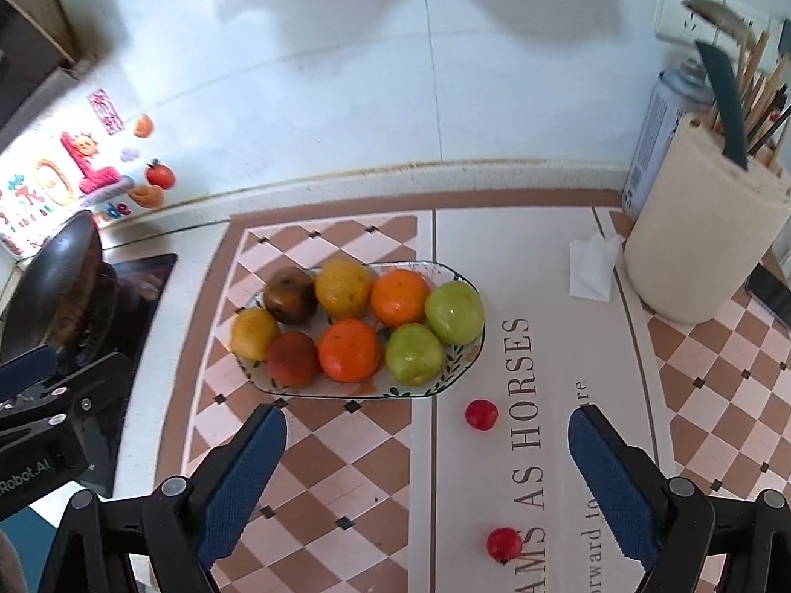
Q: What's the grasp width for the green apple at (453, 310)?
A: 0.052m
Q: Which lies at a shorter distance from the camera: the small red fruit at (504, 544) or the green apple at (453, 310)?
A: The small red fruit
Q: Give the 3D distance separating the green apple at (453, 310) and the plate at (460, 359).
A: 0.057m
